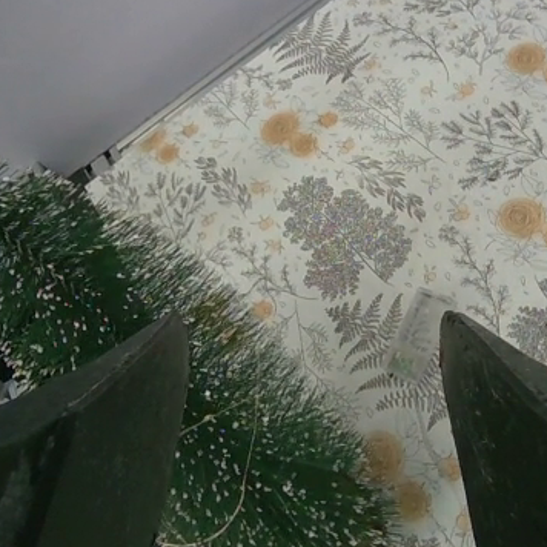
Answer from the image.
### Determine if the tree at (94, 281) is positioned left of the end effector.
Yes

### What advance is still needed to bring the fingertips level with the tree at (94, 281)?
Around 2.6 inches

